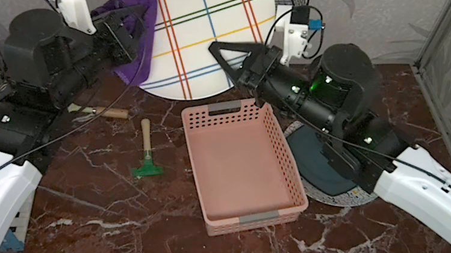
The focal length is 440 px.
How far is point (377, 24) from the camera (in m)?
1.190
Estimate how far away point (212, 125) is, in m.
1.071
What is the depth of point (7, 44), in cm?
45.5
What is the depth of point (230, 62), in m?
0.630
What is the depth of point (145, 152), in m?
1.030
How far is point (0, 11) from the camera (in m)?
1.135
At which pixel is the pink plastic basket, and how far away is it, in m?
(243, 164), 1.002 m
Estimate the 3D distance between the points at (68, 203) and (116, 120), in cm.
23.7
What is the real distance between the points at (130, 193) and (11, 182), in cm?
55.0
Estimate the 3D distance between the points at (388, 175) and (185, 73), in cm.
29.6
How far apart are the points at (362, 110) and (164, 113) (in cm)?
67.4
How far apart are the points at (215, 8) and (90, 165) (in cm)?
54.6
